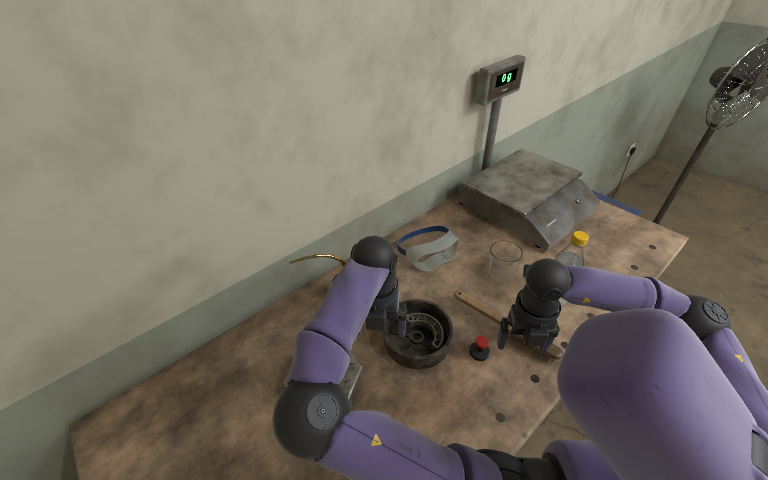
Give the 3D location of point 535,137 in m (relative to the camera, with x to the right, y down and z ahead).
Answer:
(0.616, -0.417, 1.479)

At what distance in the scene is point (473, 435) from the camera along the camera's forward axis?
0.69 metres

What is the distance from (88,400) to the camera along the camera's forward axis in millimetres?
742

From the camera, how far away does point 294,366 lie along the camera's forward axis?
404 millimetres

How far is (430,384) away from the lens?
76.9 cm

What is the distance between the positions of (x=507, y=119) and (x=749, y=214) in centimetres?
241.4

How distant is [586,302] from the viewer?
542 mm

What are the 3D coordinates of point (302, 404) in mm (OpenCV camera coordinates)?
(-81, 164, 364)

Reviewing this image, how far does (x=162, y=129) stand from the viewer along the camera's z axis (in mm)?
589

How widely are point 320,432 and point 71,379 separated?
0.64m

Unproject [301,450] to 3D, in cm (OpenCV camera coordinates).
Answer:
(-8.1, 20.7, 35.8)

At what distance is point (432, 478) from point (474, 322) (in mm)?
530

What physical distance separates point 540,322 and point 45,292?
80.4cm

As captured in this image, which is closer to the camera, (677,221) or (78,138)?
(78,138)

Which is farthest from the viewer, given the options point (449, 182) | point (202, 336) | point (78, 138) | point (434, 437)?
point (449, 182)

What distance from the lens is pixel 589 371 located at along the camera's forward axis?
0.964 feet

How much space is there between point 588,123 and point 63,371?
2.11m

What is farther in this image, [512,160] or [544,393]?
[512,160]

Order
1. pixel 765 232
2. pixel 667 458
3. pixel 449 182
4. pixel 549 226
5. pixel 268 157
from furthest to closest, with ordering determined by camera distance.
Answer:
1. pixel 765 232
2. pixel 449 182
3. pixel 549 226
4. pixel 268 157
5. pixel 667 458

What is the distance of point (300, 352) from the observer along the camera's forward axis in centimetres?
40.5

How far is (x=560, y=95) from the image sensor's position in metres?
1.44

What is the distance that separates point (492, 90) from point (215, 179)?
0.78 meters
